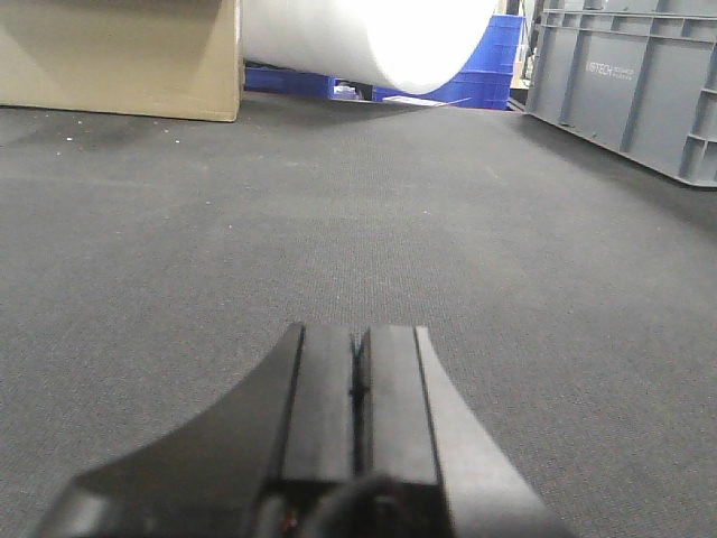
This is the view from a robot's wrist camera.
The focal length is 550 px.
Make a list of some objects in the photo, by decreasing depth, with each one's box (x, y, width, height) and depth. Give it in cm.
blue plastic crate: [373, 72, 139, 38]; 153.8 cm
blue plastic crate: [462, 15, 62, 59]; 148.4 cm
blue plastic crate: [244, 67, 92, 32]; 132.6 cm
white cylindrical roll: [242, 0, 254, 94]; 109.9 cm
cardboard box: [0, 0, 242, 121]; 94.2 cm
gray plastic crate: [527, 9, 190, 178]; 88.3 cm

